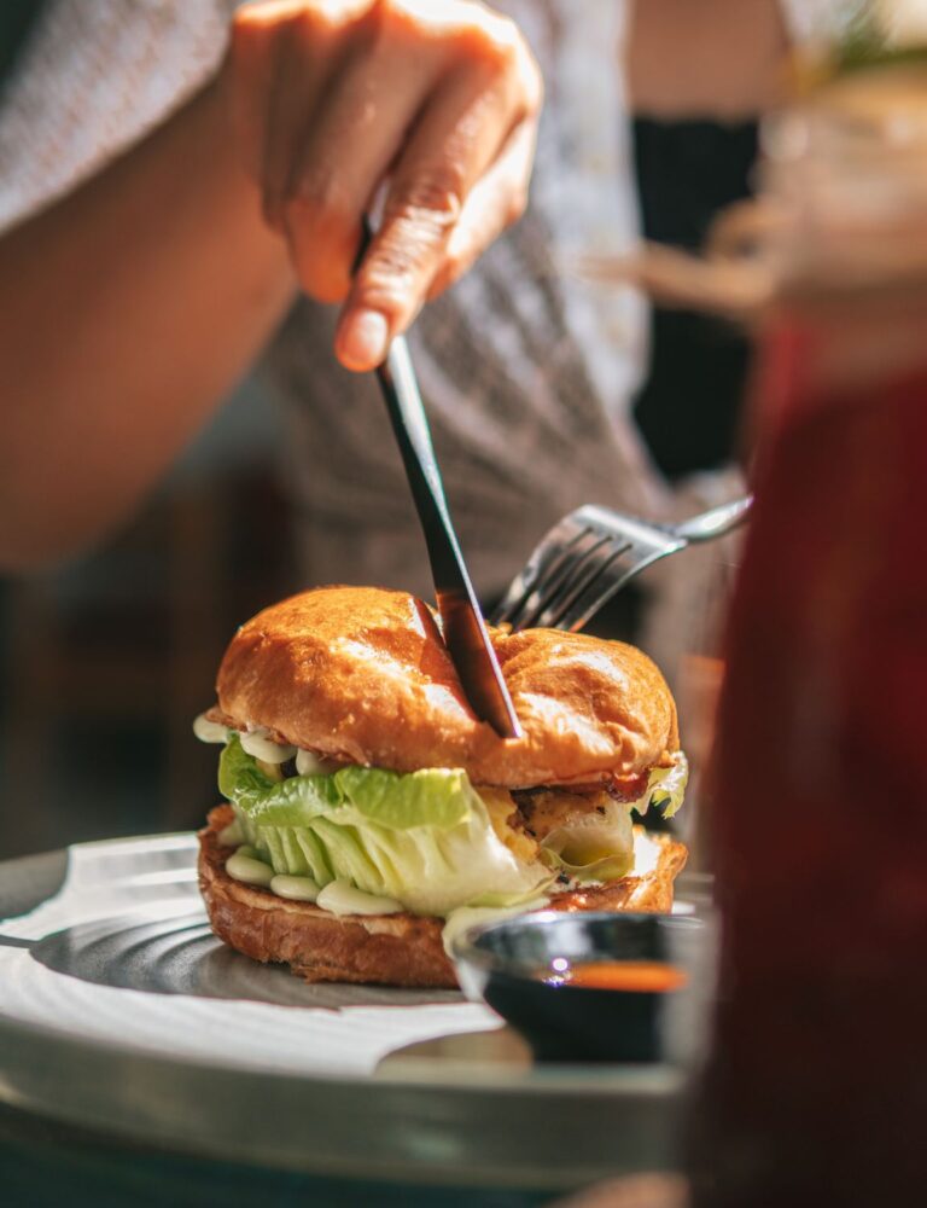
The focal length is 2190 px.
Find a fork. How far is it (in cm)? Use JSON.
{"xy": [599, 561], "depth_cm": 57.1}
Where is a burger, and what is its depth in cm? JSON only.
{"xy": [423, 787], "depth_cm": 49.3}
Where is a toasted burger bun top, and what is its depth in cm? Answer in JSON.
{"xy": [423, 703], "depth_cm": 49.9}
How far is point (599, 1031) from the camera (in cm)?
39.8
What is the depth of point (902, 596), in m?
0.30
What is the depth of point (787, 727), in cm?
30.5
